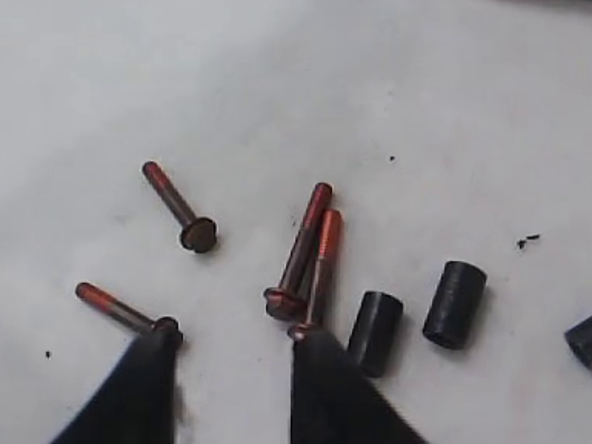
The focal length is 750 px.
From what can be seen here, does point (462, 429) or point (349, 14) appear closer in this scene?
point (462, 429)

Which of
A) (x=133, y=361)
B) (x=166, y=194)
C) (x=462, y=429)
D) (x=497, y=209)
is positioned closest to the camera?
(x=133, y=361)

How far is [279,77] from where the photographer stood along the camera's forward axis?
431 mm

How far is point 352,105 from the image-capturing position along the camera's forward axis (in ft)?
1.332

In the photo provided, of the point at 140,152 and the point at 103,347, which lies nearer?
the point at 103,347

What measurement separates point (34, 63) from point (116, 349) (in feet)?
0.773

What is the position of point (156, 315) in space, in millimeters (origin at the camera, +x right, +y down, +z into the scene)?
(-71, 48, 383)

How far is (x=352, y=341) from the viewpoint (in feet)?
1.106

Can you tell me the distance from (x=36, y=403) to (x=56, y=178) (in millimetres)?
138

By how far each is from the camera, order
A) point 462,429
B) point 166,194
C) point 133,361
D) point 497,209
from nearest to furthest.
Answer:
point 133,361, point 462,429, point 497,209, point 166,194

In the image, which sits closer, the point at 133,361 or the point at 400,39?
the point at 133,361

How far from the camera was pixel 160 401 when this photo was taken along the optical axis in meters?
0.100

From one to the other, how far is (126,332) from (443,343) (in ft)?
0.515

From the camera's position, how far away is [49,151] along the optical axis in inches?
18.21

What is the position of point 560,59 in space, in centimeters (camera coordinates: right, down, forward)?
(12.8, -8.0, 37.9)

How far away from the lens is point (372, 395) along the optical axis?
102 mm

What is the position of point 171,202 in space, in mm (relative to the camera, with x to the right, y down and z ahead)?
(-67, -11, 402)

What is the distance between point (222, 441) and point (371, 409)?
257 millimetres

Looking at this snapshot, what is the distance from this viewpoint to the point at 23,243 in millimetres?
433

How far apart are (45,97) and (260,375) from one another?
0.838 feet

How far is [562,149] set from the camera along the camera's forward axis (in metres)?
0.357

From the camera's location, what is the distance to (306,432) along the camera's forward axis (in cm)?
11.3

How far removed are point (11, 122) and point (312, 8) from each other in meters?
0.213
